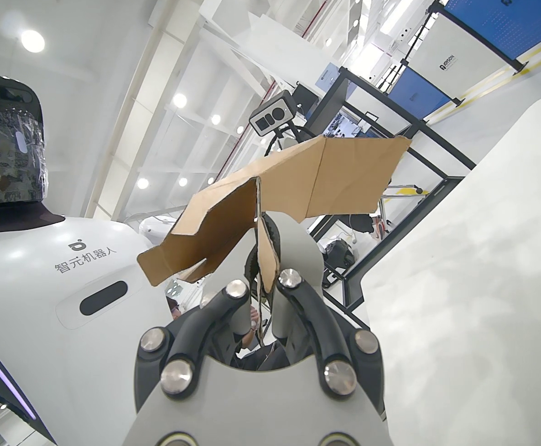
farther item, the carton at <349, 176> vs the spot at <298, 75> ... spot at <298, 75>
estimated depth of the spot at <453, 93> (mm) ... 2261
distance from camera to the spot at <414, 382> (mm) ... 279
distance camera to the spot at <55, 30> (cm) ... 209
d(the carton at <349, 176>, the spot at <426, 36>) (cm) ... 299
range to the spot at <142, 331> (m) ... 0.33
